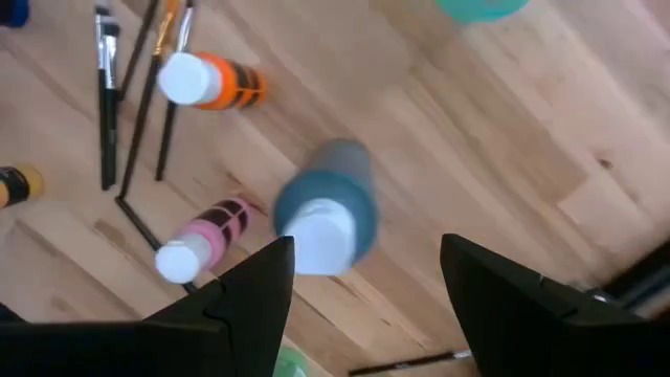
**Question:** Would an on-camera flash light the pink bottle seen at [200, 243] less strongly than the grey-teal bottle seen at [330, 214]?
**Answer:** yes

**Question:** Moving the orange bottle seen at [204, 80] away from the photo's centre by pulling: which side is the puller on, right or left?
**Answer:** left

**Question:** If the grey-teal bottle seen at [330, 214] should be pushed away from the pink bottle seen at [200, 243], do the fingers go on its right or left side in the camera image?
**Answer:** left

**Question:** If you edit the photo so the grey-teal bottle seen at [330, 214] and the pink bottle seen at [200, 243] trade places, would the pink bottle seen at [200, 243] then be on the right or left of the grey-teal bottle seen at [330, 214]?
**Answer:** right

